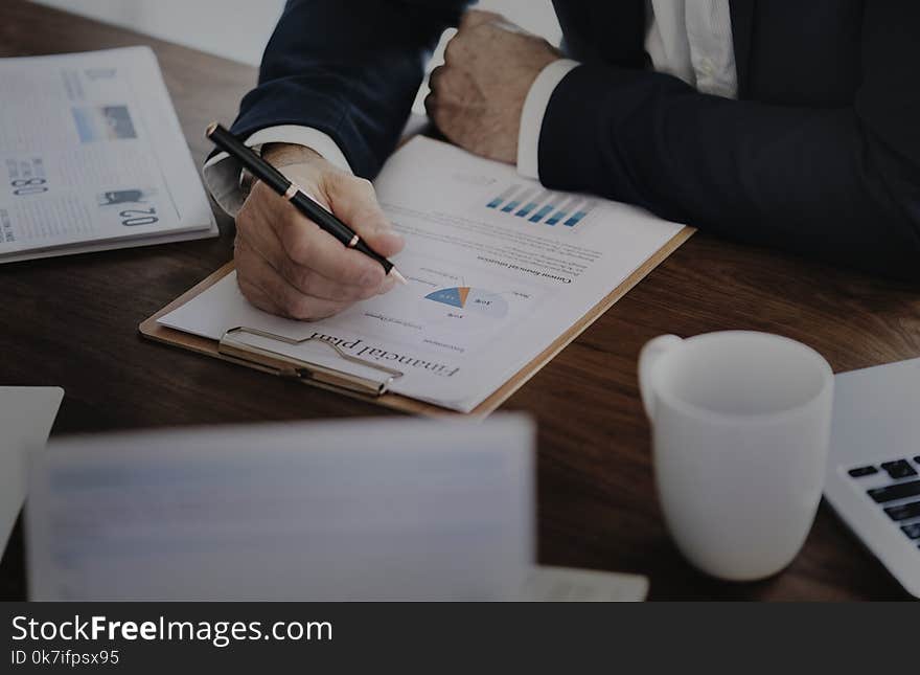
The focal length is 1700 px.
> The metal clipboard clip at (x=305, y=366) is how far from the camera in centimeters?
95.5
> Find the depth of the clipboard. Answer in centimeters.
93.5
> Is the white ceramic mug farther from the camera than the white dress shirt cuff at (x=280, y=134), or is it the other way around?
white dress shirt cuff
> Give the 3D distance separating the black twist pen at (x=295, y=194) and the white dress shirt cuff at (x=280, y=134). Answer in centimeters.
16.2
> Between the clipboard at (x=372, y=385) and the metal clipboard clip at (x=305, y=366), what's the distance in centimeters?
4.5
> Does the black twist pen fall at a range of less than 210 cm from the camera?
Yes
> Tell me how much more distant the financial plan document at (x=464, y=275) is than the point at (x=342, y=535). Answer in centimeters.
32.8
